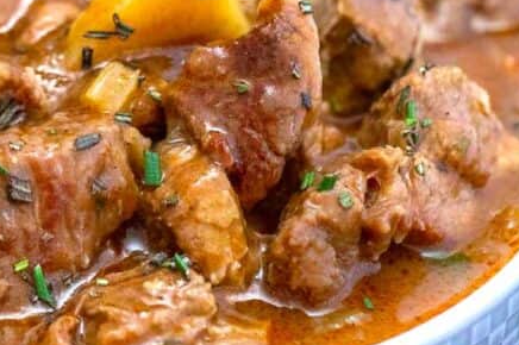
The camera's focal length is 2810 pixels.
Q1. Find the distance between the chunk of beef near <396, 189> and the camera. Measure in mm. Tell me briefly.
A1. The camera is 443 millimeters from the chunk of beef near <396, 189>.

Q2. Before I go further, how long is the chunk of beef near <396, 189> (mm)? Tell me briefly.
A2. I'd say 45 millimeters.

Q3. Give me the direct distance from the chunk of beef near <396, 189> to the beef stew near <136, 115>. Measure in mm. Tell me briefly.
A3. Just about 44 millimeters.

